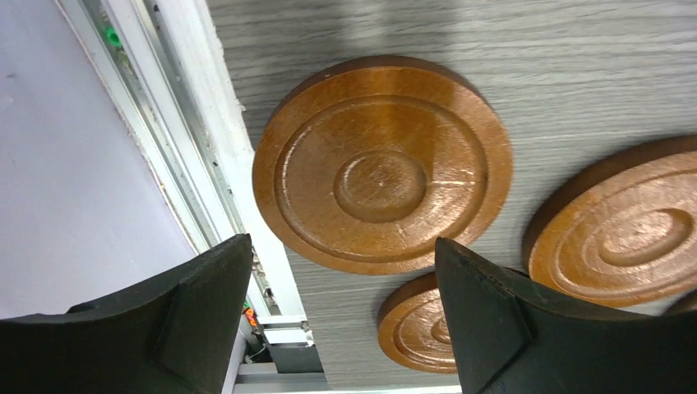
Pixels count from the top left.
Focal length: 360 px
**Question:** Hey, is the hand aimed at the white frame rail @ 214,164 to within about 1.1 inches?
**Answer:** No

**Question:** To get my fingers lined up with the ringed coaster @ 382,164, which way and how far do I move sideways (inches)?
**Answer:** Right 0.7 inches

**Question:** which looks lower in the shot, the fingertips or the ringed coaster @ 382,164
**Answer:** The fingertips

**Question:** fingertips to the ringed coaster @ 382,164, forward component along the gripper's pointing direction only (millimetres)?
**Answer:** 24 millimetres

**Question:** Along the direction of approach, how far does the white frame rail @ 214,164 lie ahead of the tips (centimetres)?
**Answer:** 4.2 centimetres

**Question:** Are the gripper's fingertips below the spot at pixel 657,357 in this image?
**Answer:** No

